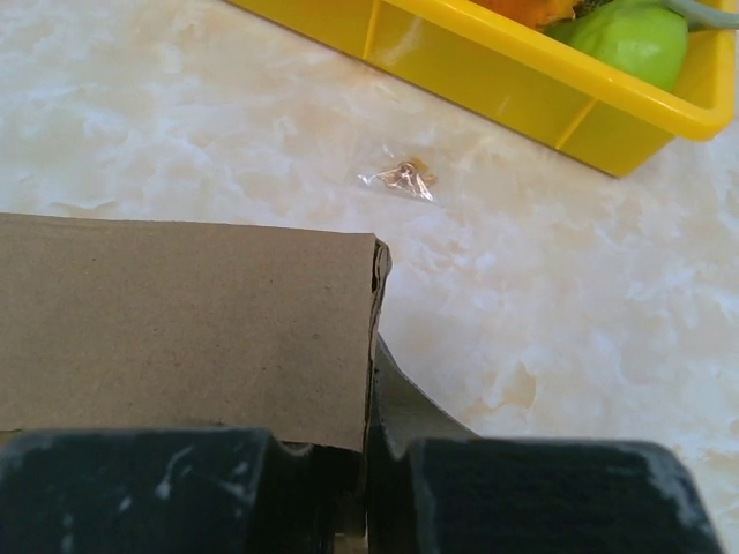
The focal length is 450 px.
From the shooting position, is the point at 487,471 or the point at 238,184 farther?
the point at 238,184

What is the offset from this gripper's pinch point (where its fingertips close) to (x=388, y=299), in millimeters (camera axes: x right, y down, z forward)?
(13, -11, 64)

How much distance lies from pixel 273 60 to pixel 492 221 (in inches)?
6.27

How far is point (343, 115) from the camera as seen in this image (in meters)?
0.257

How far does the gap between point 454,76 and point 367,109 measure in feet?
0.171

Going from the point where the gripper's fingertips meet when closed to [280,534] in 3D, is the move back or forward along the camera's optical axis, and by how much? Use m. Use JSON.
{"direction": "back", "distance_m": 0.113}

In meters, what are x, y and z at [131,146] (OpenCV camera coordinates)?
(-0.119, -0.067, 0.225)

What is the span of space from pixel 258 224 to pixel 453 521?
0.202 m

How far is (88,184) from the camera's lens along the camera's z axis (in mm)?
212

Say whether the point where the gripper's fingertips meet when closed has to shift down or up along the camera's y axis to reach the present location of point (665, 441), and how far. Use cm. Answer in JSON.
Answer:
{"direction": "down", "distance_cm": 5.4}

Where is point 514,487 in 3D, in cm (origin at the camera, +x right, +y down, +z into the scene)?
(1.0, 1.4, 3.1)

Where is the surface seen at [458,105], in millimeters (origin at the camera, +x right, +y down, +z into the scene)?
(55, -107, 276)

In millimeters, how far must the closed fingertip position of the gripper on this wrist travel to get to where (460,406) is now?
74

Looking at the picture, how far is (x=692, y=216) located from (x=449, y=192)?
154 mm

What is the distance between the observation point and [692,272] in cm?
25.2

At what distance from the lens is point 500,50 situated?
0.221 meters

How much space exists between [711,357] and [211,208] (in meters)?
0.264

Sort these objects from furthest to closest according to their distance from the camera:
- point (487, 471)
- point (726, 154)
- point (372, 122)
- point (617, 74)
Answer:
point (726, 154), point (372, 122), point (617, 74), point (487, 471)

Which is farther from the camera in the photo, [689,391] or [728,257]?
[728,257]

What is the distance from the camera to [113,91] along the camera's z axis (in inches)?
9.33

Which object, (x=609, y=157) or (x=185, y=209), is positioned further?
(x=609, y=157)

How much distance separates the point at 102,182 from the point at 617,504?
0.241 metres

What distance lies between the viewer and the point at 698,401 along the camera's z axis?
0.219 metres

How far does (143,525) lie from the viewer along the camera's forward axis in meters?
0.030

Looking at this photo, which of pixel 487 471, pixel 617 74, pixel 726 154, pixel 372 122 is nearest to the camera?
pixel 487 471

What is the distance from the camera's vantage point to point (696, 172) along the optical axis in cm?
28.9

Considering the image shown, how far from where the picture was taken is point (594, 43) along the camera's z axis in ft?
0.776
